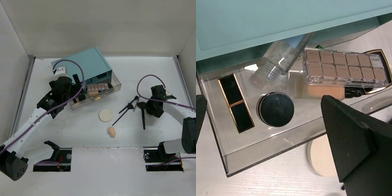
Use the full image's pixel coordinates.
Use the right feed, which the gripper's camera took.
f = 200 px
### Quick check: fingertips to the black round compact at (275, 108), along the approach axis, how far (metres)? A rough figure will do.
Something like 0.05 metres.

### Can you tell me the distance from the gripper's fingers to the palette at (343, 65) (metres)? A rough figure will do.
That's about 0.17 metres.

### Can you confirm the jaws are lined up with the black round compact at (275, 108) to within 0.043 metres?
no

